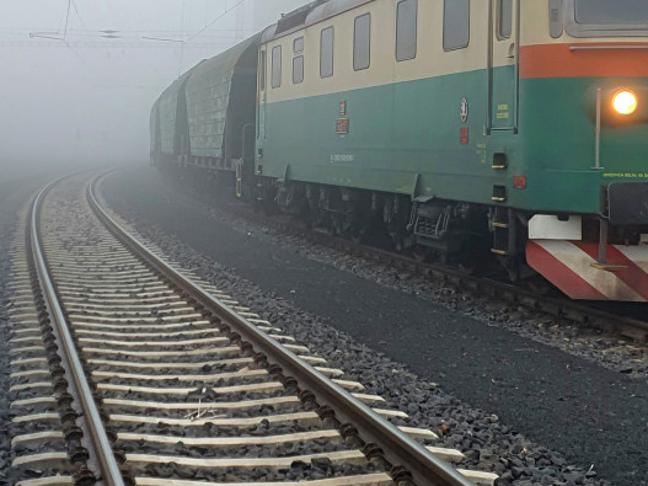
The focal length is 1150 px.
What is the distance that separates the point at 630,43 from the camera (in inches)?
325

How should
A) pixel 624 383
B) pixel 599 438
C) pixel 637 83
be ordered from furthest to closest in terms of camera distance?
pixel 637 83 > pixel 624 383 > pixel 599 438

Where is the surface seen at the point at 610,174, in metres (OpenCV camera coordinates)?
(2.05, -0.50, 8.22)

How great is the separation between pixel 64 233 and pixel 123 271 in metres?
5.35

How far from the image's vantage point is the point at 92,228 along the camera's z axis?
725 inches

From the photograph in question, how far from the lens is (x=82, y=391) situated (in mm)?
6149

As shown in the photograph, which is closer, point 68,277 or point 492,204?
point 492,204

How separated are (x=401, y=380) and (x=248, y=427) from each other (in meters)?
1.41

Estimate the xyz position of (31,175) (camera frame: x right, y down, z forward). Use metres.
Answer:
(-11.03, -2.57, 43.08)

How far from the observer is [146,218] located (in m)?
21.0

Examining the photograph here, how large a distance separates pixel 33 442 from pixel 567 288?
433cm

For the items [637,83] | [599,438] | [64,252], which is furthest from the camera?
[64,252]

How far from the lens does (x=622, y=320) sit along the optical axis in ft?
28.3

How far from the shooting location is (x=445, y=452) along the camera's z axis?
17.0 feet

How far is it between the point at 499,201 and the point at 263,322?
2078mm

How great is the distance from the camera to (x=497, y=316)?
936 centimetres

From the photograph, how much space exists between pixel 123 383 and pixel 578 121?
375 centimetres

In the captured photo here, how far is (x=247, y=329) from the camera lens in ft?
26.5

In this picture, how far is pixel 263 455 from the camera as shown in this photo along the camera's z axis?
5.44m

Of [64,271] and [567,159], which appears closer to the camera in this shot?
[567,159]

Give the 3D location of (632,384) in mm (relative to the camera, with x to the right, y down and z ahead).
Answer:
(1825, 829, 6878)

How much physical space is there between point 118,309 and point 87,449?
4647 mm

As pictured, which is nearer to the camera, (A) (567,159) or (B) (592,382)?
(B) (592,382)
